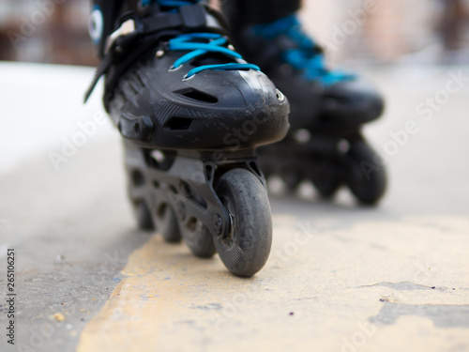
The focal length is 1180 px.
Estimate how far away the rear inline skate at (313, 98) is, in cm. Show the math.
Edge pixels: (294, 15), (329, 197)
Physical span ≈ 17.8 cm
Span in the image = sqrt((329 - 294)^2 + (197 - 15)^2) = 185 px
Distance = focal length * physical span / span in the image = 1180 * 17.8 / 185 = 113.5 cm
